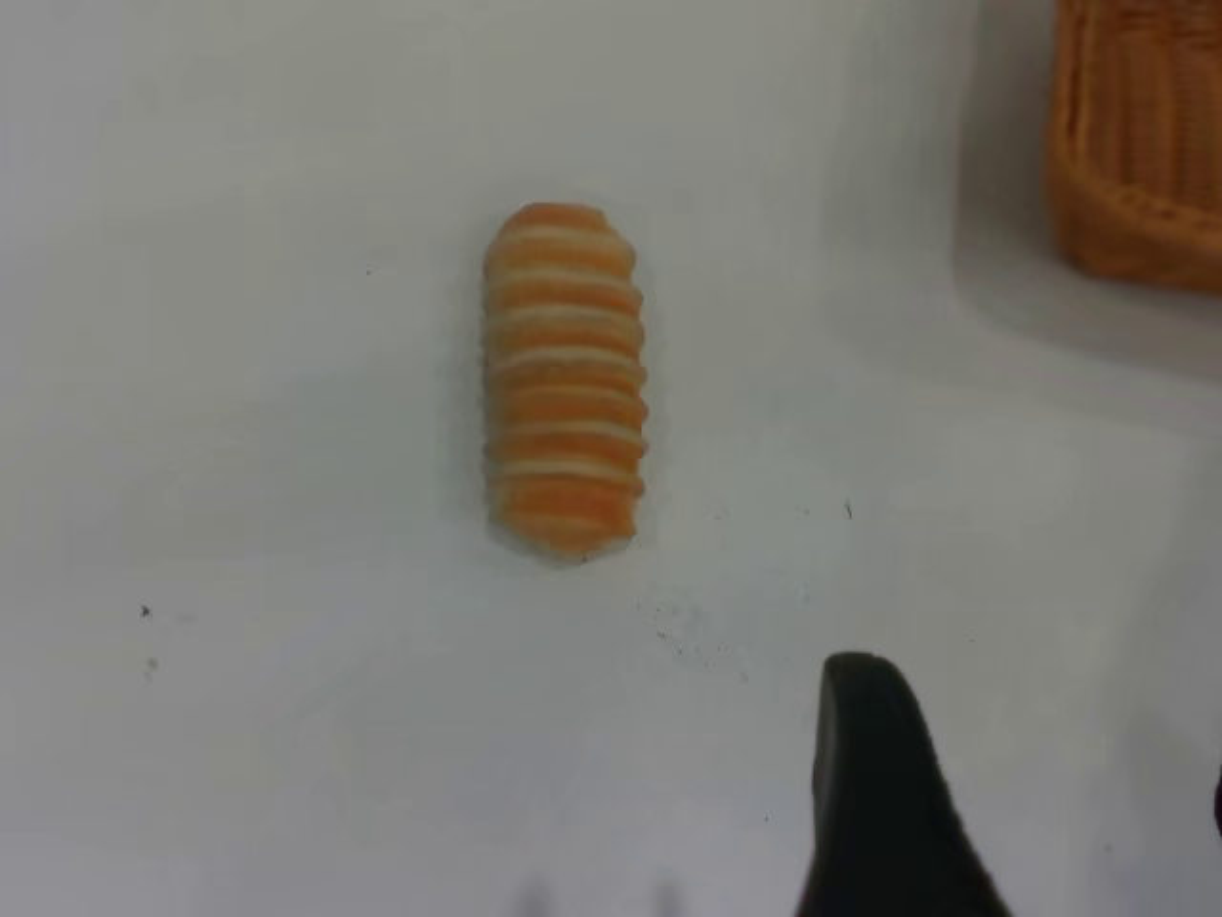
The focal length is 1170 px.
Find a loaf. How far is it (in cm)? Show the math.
Position in the image: (562, 379)
Endpoints: (559, 202), (570, 561)
Apparent span = √((570 − 559)² + (561 − 202)²) = 359 px
Physical span ≈ 13.7 cm
Distance from the camera = focal length × physical span ÷ apparent span = 1170 × 13.7 ÷ 359 = 44.6 cm
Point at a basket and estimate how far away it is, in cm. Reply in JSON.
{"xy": [1144, 146], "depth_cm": 50.6}
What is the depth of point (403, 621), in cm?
42.5
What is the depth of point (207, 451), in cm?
44.5
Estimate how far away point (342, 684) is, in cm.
41.5
